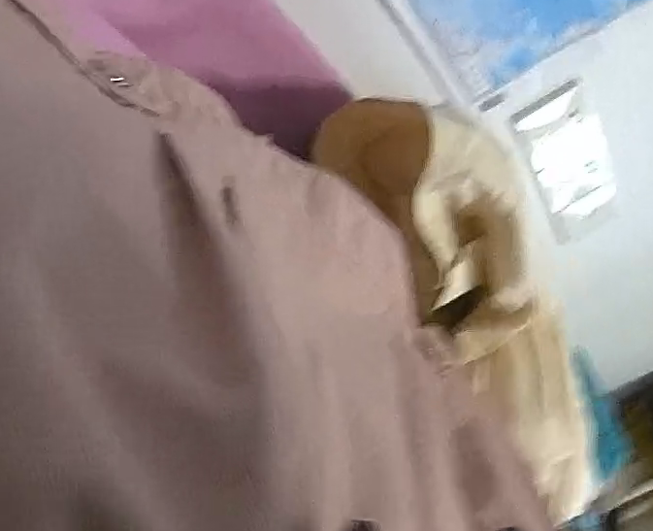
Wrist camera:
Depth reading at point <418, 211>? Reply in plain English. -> Approximately 359 millimetres.
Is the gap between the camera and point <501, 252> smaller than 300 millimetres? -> No.
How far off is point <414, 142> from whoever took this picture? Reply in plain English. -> Looks like 365 millimetres.
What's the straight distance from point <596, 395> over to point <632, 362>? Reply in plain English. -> Estimated: 238 millimetres.
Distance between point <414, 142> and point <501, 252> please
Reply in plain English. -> Close to 90 millimetres.
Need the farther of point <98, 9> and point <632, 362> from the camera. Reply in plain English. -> I think point <632, 362>.
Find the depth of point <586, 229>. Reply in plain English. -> 728 millimetres or so.
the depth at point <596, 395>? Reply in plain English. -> That's 954 millimetres.
